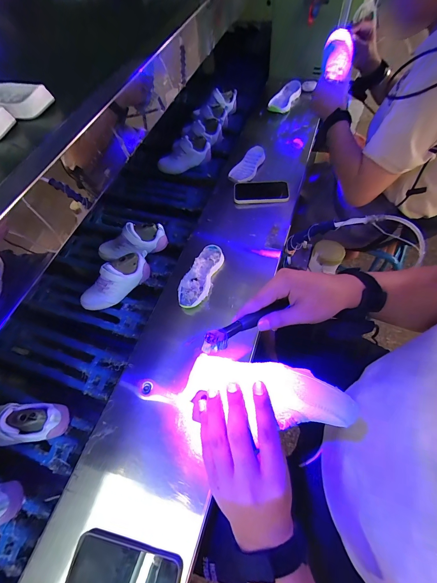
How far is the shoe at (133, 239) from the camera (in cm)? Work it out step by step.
Opposite edges: (98, 251), (168, 241)
Physical span across the line of sight ≈ 18.5 cm
Span in the image = sqrt((168 - 98)^2 + (251 - 241)^2) = 71 px
Focal length ≈ 260 px
Distance = focal length * physical span / span in the image = 260 * 18.5 / 71 = 67.7 cm
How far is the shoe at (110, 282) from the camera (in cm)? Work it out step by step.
Opposite edges: (83, 307), (143, 256)
Physical span across the line of sight ≈ 19.4 cm
Span in the image = sqrt((143 - 83)^2 + (307 - 256)^2) = 79 px
Distance = focal length * physical span / span in the image = 260 * 19.4 / 79 = 63.8 cm
